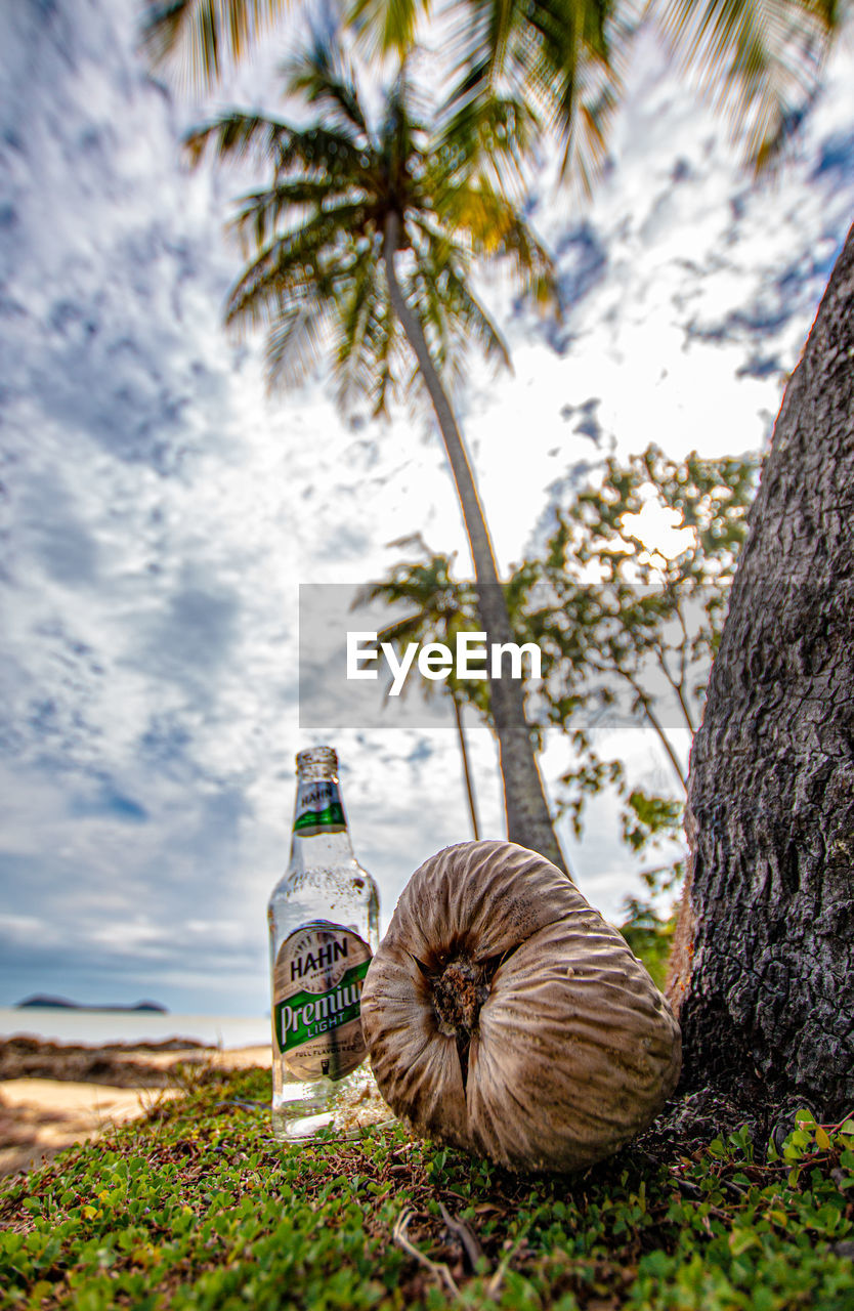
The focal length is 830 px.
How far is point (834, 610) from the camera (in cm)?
43.3
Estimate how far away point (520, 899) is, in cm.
38.3
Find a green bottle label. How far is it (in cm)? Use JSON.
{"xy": [319, 1001], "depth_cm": 50.7}
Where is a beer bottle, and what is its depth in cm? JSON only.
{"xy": [318, 955], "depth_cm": 51.6}
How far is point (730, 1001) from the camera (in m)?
0.423
